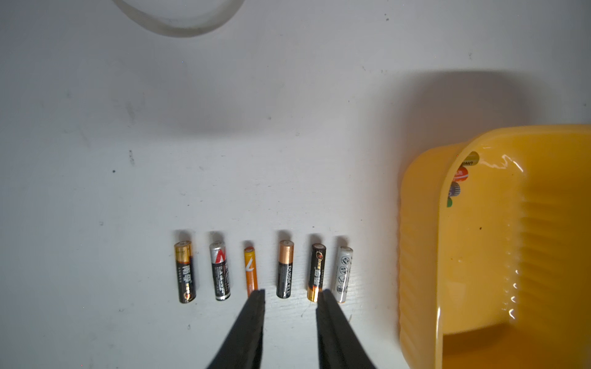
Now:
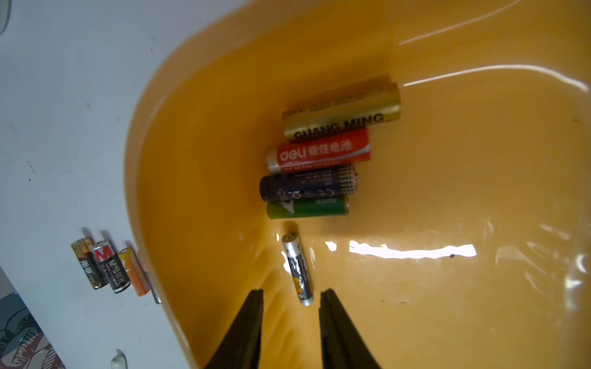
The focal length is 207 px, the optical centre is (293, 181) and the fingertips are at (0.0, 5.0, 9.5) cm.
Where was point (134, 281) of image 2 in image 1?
[253, 283]
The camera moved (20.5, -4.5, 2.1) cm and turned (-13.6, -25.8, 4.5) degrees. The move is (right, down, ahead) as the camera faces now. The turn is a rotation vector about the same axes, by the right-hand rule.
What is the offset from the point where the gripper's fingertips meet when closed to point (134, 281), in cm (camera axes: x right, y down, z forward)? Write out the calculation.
In image 1: (253, 283)
Lens distortion: small
Corrected for the turn = (253, 283) rotated by (13.6, 25.8, -4.5) degrees = (354, 227)
Parallax in x = 354 - 134 = 220 px
Pixels from centre = 354 - 293 = 61 px
Depth = (focal length * move right - pixels from centre * move ahead) / parallax = (207 * 20.5 - 61 * 2.1) / 220 = (4243.5 - 128.1) / 220 = 4115.4 / 220 = 18.7 cm
Right of the camera ~ -14.4 cm
Down from the camera ~ 8.5 cm
From the fingertips = (right, down, depth) - fingertips = (-14.4, 8.5, 18.7) - (0.0, 5.0, 9.5) = (-14.4, 3.5, 9.2) cm
Is that point where the fingertips would close? no
